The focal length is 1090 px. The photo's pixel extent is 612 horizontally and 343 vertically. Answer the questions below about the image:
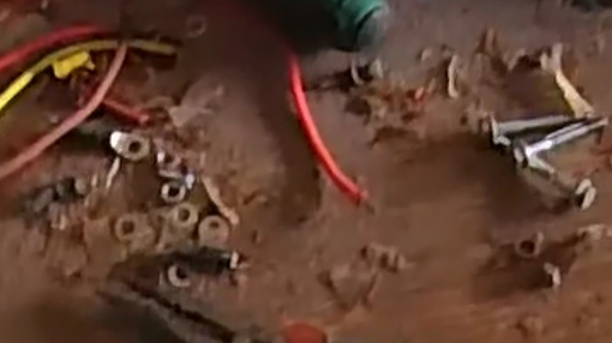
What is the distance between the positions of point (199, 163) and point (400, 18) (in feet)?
0.322

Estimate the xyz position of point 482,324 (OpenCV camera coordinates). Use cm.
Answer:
(5.7, 4.9, 34.7)

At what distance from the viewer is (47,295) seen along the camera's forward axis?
37.3cm

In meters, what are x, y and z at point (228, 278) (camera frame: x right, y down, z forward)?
(-0.026, 0.036, 0.367)

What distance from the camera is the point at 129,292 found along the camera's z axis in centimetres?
36.5

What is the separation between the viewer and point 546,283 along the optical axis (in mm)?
348

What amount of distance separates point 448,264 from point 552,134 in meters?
0.059

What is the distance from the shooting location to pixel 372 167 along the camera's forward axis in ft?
1.265

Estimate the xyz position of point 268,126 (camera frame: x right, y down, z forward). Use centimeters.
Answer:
(-1.3, -1.6, 39.9)

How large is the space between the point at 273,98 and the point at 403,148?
0.174ft

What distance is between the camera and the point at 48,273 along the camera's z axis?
0.378m

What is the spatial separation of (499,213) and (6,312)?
0.169 meters

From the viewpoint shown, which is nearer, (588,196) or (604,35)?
(588,196)

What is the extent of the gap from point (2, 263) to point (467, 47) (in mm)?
183

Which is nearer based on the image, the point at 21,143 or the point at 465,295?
the point at 465,295

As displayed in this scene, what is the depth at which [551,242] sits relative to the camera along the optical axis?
357 mm

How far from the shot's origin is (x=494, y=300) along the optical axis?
0.350 m

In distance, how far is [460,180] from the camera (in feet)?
1.240

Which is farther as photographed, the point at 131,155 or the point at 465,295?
the point at 131,155

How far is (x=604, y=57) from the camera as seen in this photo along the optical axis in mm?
396

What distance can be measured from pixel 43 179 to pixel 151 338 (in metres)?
0.078
